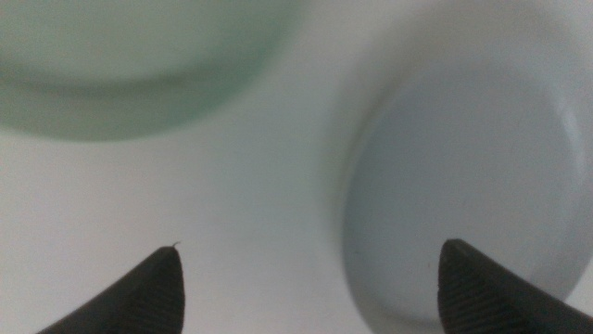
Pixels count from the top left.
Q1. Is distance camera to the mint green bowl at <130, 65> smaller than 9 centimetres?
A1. No.

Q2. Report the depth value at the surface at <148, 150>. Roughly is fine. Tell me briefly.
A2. Close to 19 centimetres.

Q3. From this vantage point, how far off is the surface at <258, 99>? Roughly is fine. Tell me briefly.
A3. 20 centimetres.

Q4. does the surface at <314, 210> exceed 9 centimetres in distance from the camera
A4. Yes.

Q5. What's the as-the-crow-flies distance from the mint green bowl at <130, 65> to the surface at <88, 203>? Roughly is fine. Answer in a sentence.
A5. It's about 6 centimetres.

